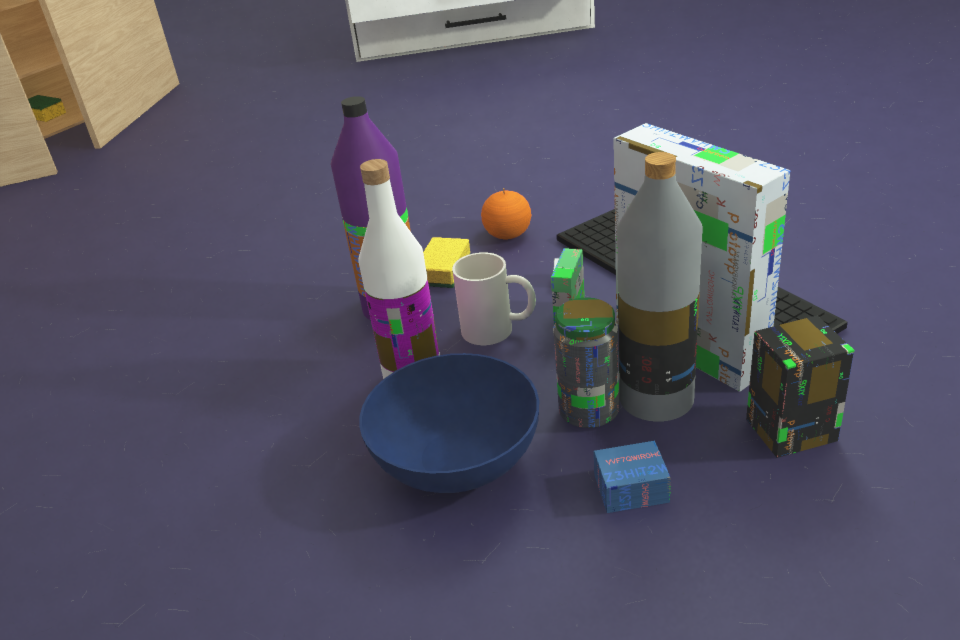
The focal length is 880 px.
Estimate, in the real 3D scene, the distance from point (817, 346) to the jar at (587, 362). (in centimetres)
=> 23.7
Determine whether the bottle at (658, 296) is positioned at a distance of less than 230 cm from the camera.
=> Yes.
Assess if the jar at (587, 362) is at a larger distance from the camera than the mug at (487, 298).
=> No.
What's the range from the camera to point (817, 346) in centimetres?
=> 90.0
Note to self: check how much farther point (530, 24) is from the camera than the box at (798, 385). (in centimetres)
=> 130.6
